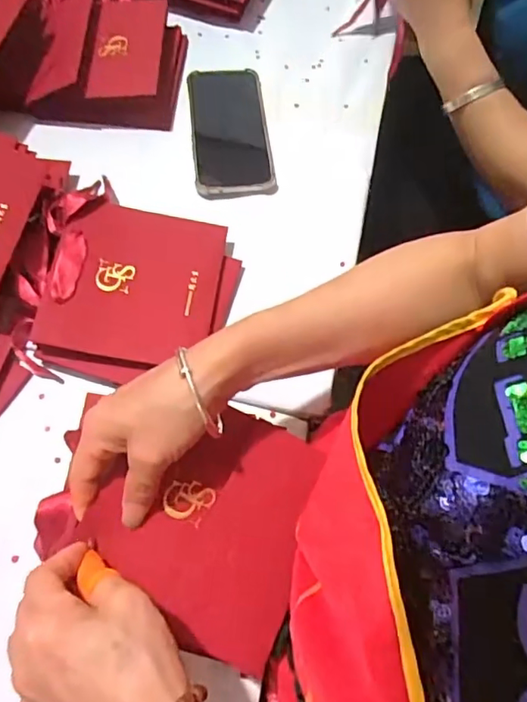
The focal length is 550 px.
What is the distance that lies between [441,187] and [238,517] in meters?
0.543

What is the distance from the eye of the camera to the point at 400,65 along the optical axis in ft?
1.936

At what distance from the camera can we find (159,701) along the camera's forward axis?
0.828 ft

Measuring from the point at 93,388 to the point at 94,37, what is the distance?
374mm

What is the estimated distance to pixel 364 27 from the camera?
0.628 meters

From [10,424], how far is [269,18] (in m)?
0.544

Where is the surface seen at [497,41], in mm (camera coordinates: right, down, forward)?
(249, -329, 561)

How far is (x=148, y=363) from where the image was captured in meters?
0.440

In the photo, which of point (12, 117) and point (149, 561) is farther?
point (12, 117)

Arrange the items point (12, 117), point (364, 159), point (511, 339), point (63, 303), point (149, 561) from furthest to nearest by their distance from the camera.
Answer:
point (364, 159) > point (12, 117) > point (63, 303) > point (149, 561) > point (511, 339)

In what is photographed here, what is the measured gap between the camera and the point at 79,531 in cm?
34.2

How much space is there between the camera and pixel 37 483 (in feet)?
1.405

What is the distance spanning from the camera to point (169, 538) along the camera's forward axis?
346 mm

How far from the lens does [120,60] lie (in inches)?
21.27

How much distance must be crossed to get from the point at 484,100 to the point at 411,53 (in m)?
0.118

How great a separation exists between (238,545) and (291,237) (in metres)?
0.390

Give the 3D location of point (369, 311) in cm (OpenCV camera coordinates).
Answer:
(6.4, -2.4, 33.0)

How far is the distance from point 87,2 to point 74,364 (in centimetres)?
42.0

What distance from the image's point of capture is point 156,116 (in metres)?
0.540

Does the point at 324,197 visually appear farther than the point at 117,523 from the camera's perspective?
Yes

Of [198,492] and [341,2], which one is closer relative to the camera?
[198,492]

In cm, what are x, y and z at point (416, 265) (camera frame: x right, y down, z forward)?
(9.5, -5.4, 33.8)

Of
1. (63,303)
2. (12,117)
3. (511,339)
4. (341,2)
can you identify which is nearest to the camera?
(511,339)
